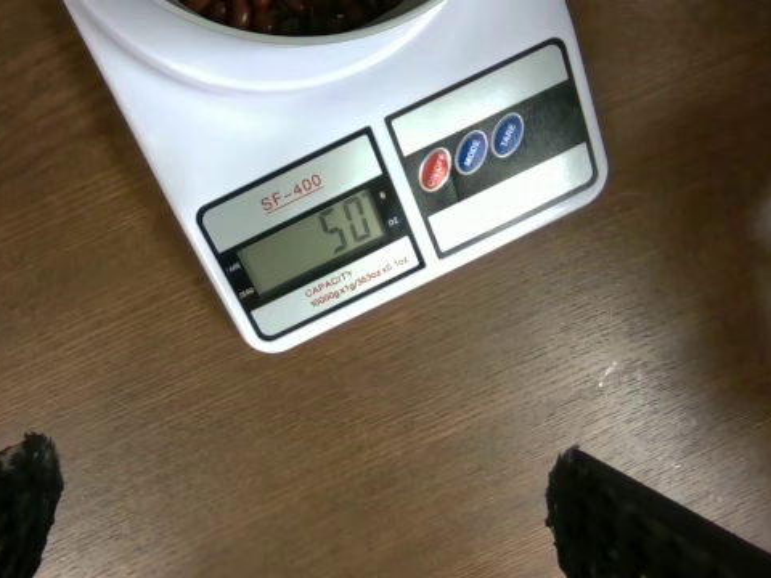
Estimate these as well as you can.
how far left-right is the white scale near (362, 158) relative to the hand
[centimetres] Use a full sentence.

Relative to the jaws, the side-to-side position of the white scale near (362, 158) is 1.7 centimetres to the right.

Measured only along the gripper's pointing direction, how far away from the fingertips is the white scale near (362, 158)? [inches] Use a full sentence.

Along the gripper's pointing direction, the white scale near (362, 158) lies ahead of the fingertips by 4.4 inches.

